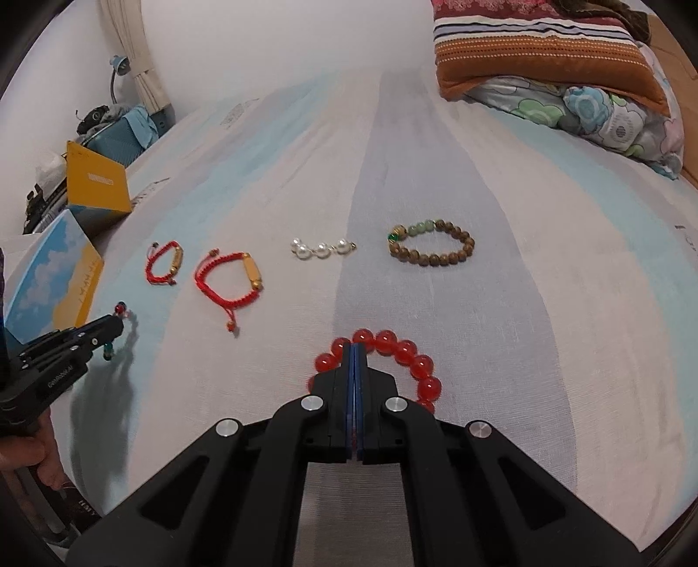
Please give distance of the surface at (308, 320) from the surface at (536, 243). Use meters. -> 0.202 m
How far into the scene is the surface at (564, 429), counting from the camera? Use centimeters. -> 10.4 cm
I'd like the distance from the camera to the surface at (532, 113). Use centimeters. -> 47.8 cm
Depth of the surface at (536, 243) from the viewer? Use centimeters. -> 19.7 cm
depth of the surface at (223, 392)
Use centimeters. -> 15.0 cm
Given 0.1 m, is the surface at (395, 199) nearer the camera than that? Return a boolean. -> False
